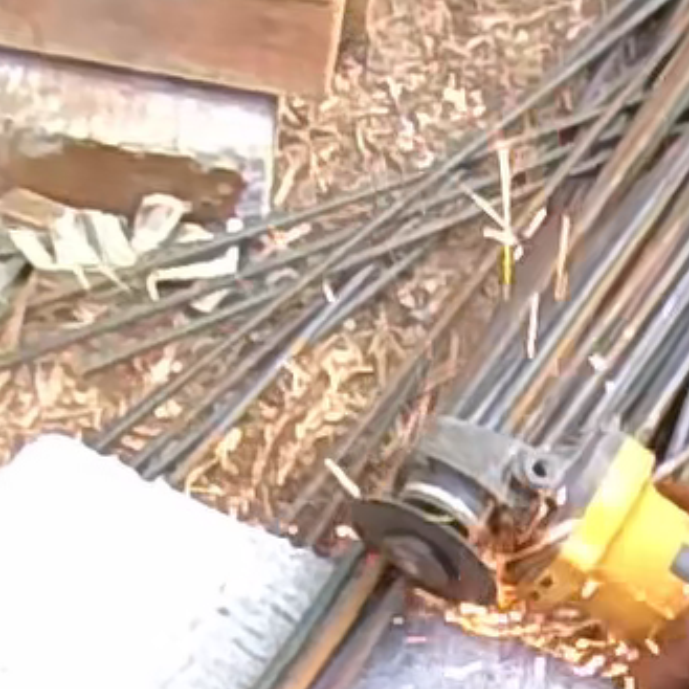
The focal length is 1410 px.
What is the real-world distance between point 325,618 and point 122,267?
1.137ft

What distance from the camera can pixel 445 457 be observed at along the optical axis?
558mm

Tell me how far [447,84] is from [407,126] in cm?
5.5

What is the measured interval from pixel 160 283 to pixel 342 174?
0.595 ft

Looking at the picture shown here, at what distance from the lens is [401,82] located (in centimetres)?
103.0

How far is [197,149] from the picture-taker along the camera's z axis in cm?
87.5

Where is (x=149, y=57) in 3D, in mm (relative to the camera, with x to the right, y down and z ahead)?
(-120, -176, 877)

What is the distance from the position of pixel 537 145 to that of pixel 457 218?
9.3 cm

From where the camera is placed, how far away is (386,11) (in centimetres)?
108.3

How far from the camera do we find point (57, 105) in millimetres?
877

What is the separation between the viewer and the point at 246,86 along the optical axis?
0.886m

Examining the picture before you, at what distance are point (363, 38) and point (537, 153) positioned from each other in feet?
0.622

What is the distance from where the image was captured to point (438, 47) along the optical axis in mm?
1057

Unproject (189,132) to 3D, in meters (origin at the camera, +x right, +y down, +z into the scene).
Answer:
(-0.096, -0.130, 0.879)

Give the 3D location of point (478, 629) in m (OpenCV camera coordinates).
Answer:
(0.057, 0.121, 0.593)

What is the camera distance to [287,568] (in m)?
0.612

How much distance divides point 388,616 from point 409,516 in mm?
52

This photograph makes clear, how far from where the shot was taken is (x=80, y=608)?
23.44 inches
